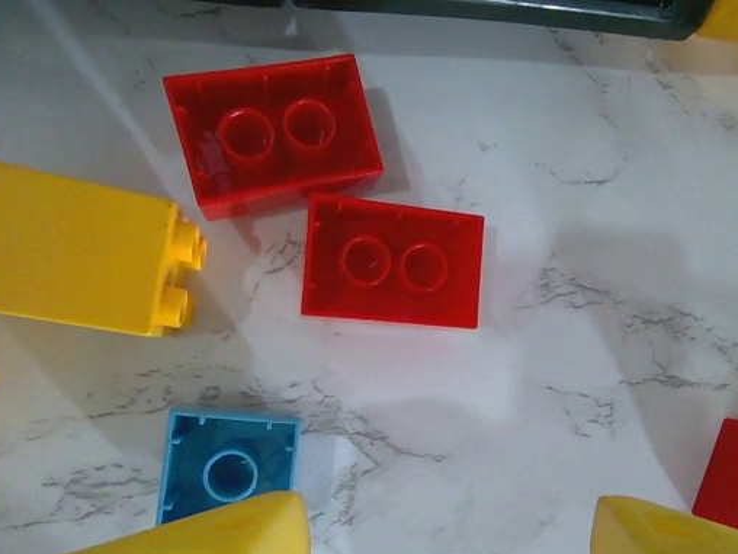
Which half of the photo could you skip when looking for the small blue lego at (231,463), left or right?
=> right
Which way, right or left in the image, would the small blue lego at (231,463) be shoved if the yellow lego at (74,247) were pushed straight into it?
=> right
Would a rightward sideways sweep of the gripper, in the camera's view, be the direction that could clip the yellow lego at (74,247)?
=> no
